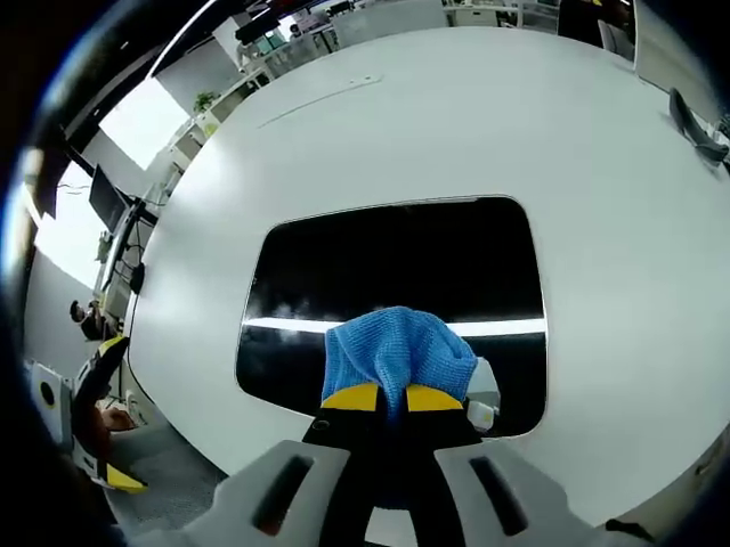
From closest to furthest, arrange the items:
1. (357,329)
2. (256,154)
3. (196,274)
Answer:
1. (357,329)
2. (196,274)
3. (256,154)

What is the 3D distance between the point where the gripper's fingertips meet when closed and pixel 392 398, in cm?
3.8

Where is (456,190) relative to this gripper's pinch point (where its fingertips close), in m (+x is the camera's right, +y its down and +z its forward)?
(0.049, -0.121, 0.040)

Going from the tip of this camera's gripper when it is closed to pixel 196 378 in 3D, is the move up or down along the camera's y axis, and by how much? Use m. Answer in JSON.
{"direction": "down", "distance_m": 0.056}

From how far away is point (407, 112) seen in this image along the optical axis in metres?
0.239

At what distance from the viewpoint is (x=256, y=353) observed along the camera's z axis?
0.557ft

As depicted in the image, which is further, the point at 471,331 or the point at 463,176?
the point at 463,176

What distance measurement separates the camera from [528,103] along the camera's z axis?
19.1cm

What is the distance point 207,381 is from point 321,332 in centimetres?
15.6

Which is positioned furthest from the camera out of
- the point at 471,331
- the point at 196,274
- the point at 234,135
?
the point at 234,135

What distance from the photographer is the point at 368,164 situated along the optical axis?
215 millimetres

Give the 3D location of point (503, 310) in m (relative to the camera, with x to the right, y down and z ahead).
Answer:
(0.072, 0.019, 0.122)

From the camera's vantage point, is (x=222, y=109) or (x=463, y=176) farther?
(x=222, y=109)

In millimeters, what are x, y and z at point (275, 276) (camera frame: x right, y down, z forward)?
(-87, -1, 194)

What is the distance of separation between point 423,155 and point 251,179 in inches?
9.90

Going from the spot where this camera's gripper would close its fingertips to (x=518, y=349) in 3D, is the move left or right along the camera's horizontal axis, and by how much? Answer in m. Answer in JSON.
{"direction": "right", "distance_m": 0.066}

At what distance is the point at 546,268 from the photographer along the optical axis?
0.409 ft

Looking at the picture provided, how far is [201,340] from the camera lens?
0.208 m

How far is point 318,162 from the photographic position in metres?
0.248

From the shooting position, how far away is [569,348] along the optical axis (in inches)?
4.03

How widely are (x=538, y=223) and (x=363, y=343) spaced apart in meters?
0.141

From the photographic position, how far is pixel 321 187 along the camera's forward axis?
22.5cm

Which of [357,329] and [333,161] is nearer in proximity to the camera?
[357,329]

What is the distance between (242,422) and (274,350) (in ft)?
0.259

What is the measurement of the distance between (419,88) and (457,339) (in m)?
0.343

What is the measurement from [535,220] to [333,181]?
184 millimetres

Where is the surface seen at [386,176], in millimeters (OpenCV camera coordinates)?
(8, -90, 200)
